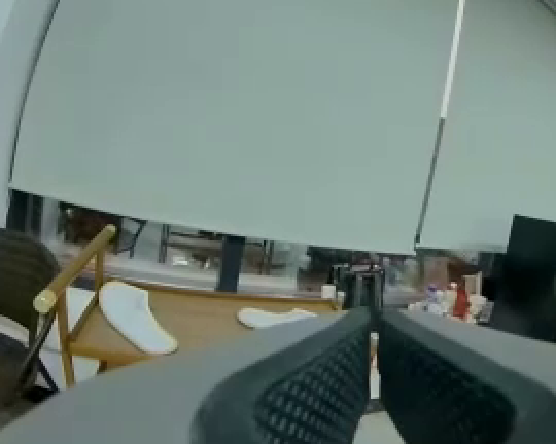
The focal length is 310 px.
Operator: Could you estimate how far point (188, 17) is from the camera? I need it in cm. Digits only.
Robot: 108.4
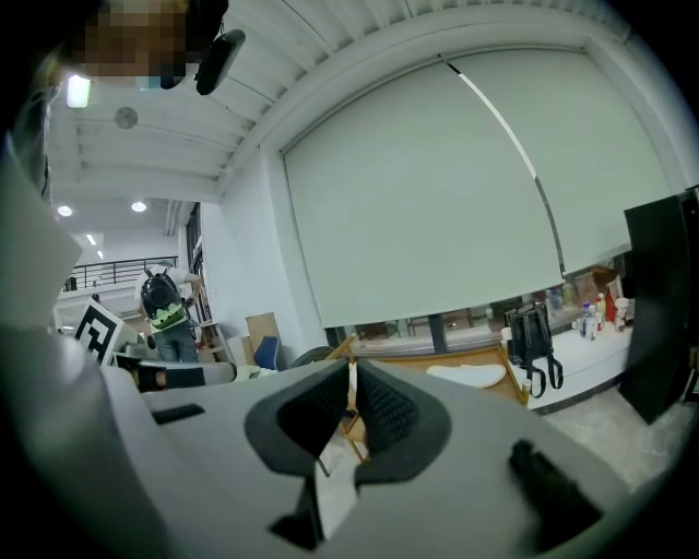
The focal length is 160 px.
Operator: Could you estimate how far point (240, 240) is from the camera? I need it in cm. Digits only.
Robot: 167.0
